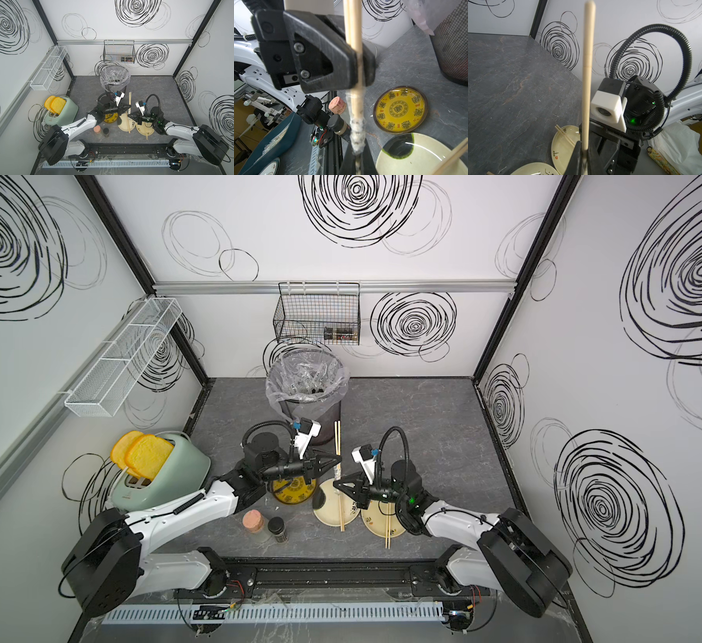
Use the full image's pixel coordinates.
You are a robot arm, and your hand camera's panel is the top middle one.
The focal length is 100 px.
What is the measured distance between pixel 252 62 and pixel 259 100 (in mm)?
1134

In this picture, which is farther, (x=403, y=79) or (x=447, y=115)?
(x=403, y=79)

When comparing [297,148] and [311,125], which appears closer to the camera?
[297,148]

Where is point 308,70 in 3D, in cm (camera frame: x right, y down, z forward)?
(-3.7, -1.4, 8.9)

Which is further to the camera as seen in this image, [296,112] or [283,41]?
[296,112]

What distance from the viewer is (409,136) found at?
203 mm

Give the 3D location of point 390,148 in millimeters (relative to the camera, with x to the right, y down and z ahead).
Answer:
(89, 129, 216)

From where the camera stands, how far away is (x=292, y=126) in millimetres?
572

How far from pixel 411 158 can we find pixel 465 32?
0.226m

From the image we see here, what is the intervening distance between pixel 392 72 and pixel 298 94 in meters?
0.386

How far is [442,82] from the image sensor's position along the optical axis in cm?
24.6

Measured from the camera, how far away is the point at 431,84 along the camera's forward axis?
262 millimetres

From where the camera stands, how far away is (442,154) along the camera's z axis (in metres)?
0.158

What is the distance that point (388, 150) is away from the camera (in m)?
0.216

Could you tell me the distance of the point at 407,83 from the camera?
320 mm

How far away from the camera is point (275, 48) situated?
0.097 metres

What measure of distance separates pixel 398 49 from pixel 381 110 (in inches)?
14.48
